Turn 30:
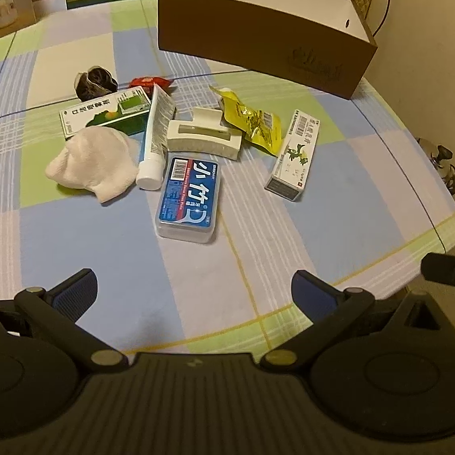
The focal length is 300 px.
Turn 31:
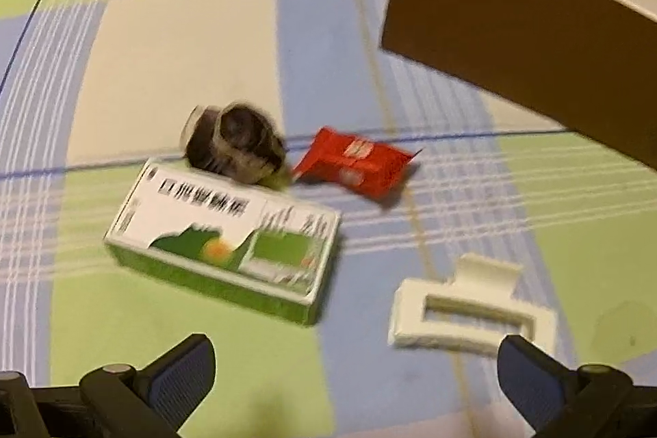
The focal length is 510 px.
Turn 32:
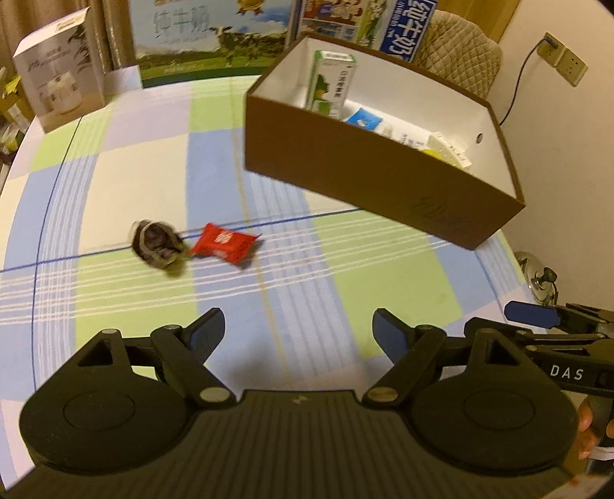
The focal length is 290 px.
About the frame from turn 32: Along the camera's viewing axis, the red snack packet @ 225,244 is 281 mm out.
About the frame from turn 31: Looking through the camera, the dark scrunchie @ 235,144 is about 266 mm away.
